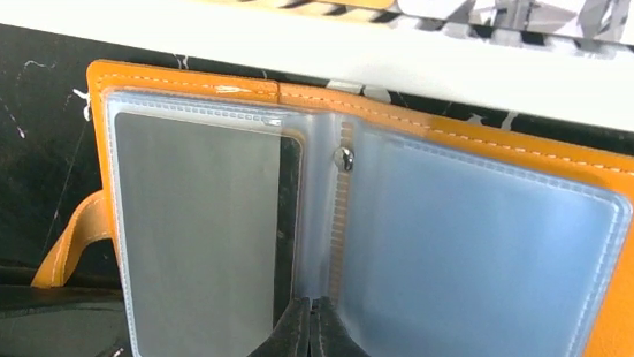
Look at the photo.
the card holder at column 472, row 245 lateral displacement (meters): right 0.040
